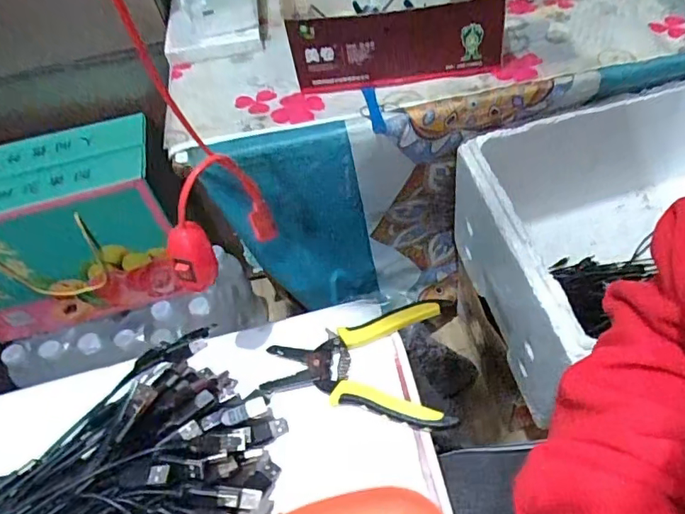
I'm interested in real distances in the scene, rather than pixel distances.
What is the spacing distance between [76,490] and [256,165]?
384mm

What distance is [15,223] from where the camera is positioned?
0.730 m

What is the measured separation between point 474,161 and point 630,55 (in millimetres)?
236

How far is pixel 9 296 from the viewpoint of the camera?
0.811 meters

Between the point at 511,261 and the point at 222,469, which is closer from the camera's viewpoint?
the point at 222,469

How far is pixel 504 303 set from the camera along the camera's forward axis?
65.5 cm

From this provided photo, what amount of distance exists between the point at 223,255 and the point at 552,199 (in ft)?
1.835

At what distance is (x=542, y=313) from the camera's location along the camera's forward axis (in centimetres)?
53.0

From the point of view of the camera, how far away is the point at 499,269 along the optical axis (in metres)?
0.631

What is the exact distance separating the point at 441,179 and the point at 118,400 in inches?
18.76

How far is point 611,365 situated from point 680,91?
510 millimetres

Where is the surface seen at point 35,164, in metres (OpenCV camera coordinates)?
(-0.407, -0.123, 0.769)

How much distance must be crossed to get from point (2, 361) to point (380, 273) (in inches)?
23.30

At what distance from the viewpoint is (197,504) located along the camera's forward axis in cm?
35.7

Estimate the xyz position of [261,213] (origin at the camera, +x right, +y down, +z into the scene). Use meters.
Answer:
(-0.061, -0.034, 0.423)

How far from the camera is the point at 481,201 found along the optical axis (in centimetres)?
62.2

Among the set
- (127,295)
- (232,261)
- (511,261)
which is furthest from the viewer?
(232,261)

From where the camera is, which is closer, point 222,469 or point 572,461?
point 572,461

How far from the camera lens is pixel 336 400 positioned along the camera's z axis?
1.376ft

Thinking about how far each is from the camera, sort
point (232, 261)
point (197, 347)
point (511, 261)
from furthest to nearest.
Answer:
point (232, 261)
point (511, 261)
point (197, 347)

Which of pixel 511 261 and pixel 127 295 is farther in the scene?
pixel 127 295

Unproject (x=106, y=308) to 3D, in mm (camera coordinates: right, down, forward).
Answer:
(-360, 80, 866)

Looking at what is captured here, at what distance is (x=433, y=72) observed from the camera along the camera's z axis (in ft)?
2.113
